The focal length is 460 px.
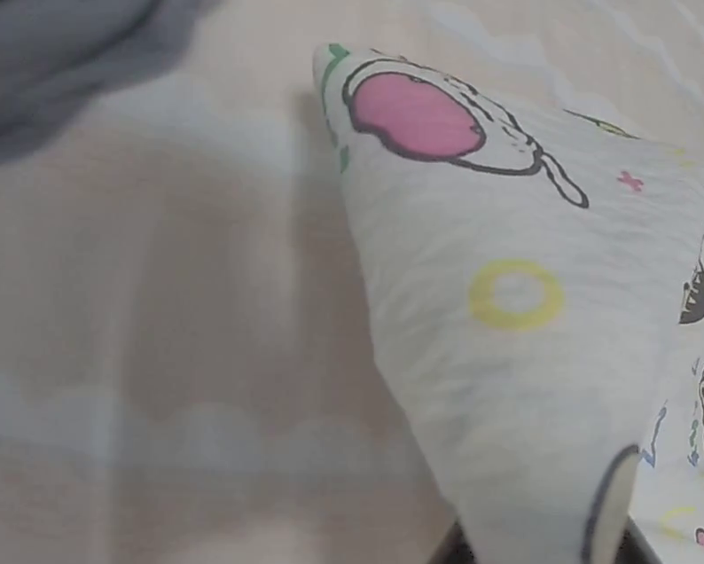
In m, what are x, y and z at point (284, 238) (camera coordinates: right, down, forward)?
(-0.018, -0.011, 0.128)

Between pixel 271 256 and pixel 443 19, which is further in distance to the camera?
pixel 443 19

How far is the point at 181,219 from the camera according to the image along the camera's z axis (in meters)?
0.119

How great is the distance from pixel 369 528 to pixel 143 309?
8.1 centimetres

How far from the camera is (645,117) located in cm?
20.4

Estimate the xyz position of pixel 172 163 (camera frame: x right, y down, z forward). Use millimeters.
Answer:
(-47, -28, 119)

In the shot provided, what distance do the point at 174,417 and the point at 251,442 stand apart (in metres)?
0.019

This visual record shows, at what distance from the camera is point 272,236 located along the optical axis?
0.127 m

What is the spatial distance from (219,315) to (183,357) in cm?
1.3

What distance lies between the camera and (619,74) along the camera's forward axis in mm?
199

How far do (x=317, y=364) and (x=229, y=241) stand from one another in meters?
0.038

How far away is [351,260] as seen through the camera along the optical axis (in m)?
0.134

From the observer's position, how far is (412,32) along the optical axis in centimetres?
15.0

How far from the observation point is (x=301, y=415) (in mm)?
124

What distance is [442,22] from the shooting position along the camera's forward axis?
15.5 cm

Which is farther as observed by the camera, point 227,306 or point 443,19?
point 443,19

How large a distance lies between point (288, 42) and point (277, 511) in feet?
0.420

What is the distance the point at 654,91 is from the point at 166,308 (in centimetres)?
26.4

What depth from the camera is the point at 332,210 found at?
0.439ft

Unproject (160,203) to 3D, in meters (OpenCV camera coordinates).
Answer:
(-0.048, -0.018, 0.117)

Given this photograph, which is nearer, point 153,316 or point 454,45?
point 153,316
